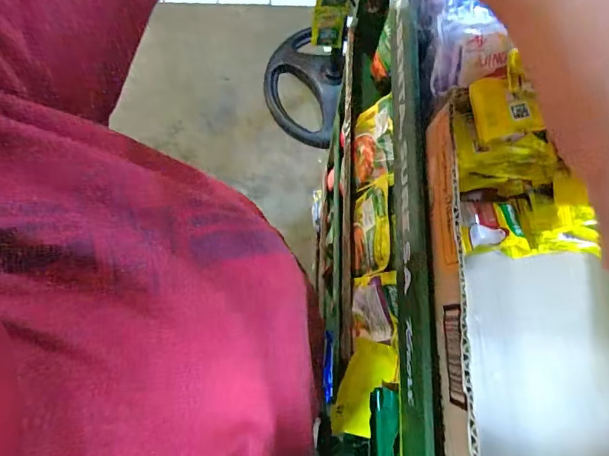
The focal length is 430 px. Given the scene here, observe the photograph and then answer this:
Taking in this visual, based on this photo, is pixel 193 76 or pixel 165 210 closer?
pixel 165 210

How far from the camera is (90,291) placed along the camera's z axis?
0.207m

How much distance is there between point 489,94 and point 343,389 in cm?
29.6

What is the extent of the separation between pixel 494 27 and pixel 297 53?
131.9 centimetres

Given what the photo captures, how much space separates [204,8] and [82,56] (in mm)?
1405

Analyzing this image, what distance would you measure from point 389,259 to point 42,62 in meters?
0.352

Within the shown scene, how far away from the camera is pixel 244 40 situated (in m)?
1.470

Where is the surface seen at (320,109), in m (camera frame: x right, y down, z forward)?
(0.053, -0.392, 1.433)

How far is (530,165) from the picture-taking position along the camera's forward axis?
0.855 feet

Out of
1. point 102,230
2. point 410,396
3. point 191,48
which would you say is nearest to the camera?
point 102,230

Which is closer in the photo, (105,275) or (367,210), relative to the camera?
(105,275)

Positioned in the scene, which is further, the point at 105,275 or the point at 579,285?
the point at 579,285

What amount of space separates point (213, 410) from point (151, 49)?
1.303 m

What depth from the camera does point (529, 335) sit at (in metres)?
0.284

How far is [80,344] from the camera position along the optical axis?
201mm

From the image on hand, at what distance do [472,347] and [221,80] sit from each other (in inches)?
51.79

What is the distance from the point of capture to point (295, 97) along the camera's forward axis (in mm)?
1441

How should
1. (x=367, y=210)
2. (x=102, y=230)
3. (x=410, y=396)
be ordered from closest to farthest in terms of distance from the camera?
(x=102, y=230) → (x=410, y=396) → (x=367, y=210)

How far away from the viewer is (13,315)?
18.0cm

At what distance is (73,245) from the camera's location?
7.94 inches

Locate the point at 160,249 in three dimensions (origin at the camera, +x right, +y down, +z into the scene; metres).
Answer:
(-0.078, 0.012, 0.233)

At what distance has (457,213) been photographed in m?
0.231

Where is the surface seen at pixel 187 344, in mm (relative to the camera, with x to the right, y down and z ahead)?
(-65, 65, 239)
